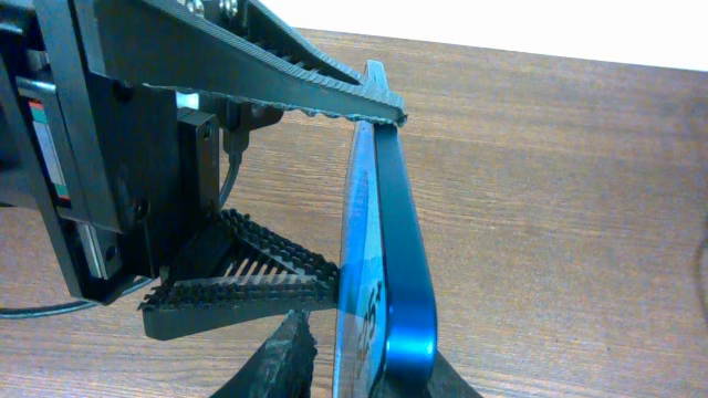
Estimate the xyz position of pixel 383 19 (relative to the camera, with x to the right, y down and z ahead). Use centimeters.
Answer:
(4.1, -22.5, 45.0)

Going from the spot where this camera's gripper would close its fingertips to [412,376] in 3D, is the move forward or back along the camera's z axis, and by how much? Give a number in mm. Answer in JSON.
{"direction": "back", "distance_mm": 39}

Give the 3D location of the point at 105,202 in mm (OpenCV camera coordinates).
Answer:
(-71, 2, 104)

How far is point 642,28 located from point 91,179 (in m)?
0.56

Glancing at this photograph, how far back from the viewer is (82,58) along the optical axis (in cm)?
8.2

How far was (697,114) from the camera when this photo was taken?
0.44 metres

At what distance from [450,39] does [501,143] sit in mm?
159

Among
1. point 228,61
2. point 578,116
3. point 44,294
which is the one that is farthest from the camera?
point 578,116

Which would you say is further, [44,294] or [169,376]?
[44,294]

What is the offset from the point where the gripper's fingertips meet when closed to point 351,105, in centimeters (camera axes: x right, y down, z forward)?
(0.0, -6.1, 0.6)

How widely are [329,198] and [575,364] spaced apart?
27.9 cm

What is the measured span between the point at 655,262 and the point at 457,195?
8.26 inches

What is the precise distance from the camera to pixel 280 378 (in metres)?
0.06

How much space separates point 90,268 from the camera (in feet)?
0.42

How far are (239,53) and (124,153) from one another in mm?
48

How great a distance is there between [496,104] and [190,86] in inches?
16.43

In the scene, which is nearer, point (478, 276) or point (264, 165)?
point (478, 276)

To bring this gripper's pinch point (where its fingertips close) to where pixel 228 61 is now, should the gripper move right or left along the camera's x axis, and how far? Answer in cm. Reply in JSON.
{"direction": "left", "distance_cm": 3.0}

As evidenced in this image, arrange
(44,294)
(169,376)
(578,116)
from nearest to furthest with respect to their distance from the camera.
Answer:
1. (169,376)
2. (44,294)
3. (578,116)

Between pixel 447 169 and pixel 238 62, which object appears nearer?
pixel 238 62

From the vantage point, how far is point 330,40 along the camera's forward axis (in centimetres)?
46.5

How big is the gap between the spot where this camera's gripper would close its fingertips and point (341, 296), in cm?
5.0

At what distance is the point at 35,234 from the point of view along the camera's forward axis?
0.35m

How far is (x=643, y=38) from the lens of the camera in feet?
1.42

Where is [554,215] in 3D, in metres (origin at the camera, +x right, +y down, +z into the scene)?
(0.218, 0.019, 0.381)

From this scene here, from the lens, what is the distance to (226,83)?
9.0cm

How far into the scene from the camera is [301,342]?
0.265ft
